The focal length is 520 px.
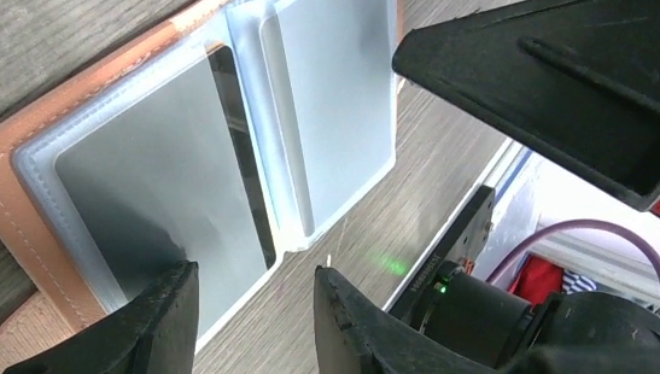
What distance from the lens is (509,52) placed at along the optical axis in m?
0.16

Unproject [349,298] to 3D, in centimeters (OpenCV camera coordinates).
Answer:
(0.4, 2.4, 11.1)

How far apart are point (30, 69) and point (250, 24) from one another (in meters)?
0.06

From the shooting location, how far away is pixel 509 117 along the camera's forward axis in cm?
16.0

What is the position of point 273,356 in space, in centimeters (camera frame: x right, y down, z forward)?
(-2.6, 7.6, 23.1)

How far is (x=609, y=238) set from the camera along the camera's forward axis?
25.87 inches

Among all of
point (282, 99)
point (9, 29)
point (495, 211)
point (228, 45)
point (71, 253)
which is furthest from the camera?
point (495, 211)

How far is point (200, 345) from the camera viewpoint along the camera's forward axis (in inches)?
6.68

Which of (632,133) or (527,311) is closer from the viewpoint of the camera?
(632,133)

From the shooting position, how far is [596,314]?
319mm

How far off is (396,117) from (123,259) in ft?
0.44

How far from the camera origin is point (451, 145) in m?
0.33

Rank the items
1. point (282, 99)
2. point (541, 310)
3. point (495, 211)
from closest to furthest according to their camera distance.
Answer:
1. point (282, 99)
2. point (541, 310)
3. point (495, 211)

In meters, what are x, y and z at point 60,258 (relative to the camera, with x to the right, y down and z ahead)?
(-0.062, 0.016, 0.112)

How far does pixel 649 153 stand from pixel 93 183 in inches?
5.72

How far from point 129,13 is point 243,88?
38 millimetres

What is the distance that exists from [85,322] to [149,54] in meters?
0.07

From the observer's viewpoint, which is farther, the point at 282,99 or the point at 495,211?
the point at 495,211

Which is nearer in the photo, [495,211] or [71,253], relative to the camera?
[71,253]

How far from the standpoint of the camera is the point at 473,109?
0.16 metres

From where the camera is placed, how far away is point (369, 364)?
0.07 m

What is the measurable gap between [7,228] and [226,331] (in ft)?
0.35

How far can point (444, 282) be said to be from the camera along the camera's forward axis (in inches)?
14.31
